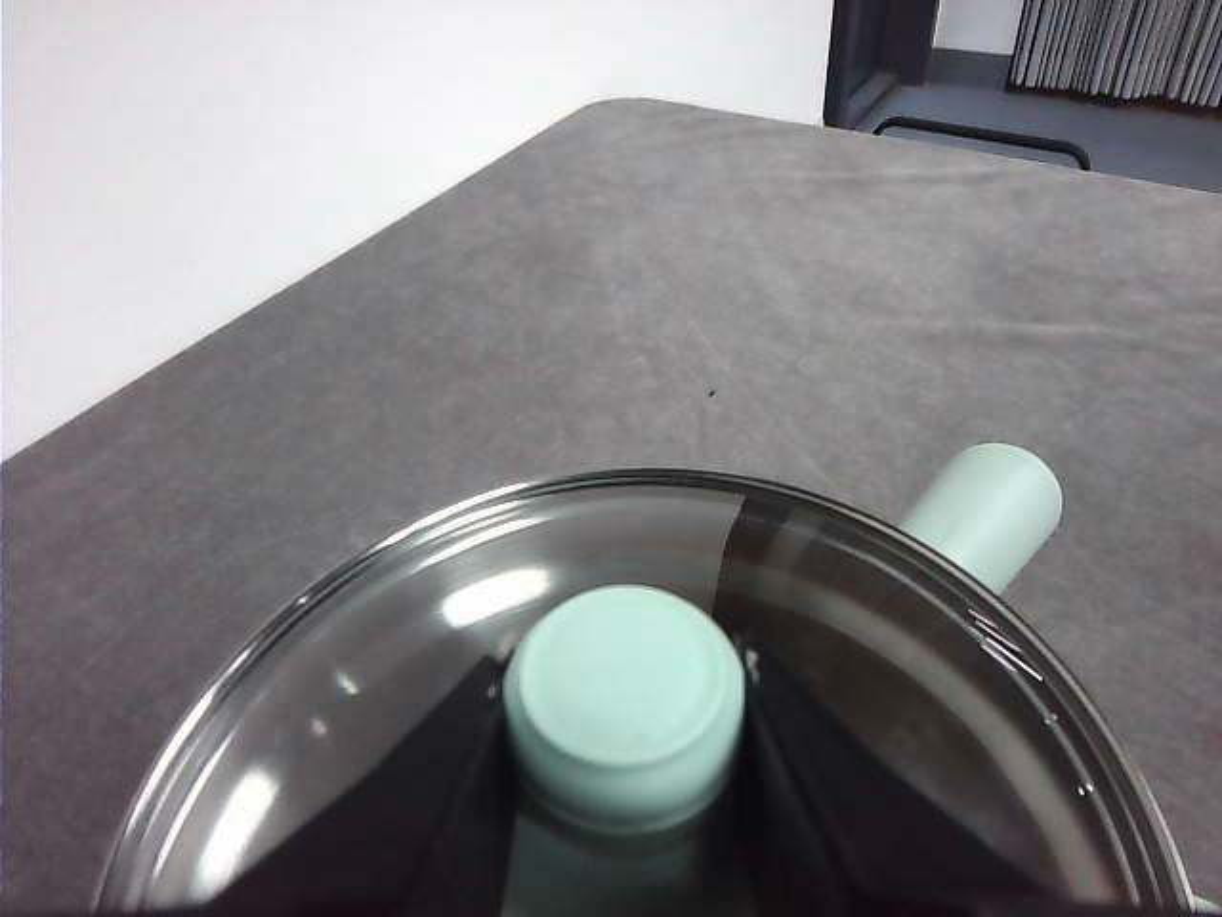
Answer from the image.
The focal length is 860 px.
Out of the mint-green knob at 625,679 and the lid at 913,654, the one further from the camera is the lid.
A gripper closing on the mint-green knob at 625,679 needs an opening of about 2.9 cm.
